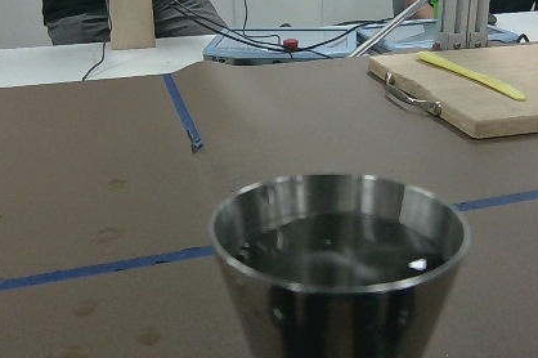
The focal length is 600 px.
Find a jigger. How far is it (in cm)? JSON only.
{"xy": [339, 264], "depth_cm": 13.5}
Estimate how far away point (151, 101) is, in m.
0.630
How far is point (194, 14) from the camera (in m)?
1.574
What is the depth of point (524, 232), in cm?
37.4
